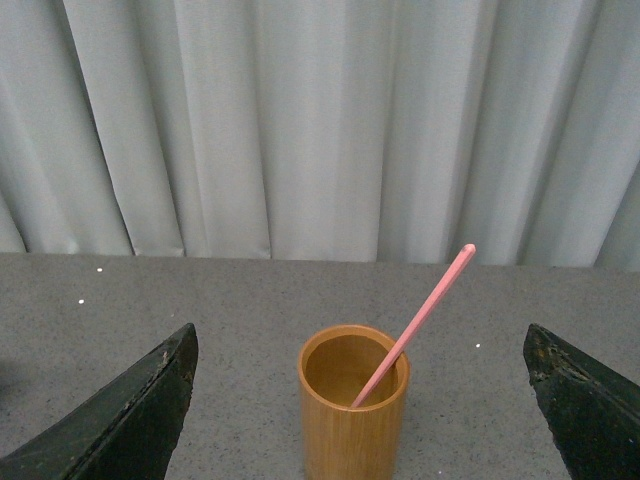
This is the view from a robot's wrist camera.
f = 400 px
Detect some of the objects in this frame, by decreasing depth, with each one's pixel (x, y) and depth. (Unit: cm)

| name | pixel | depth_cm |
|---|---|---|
| gray curtain | [407, 131] | 56.5 |
| orange cup | [342, 442] | 27.6 |

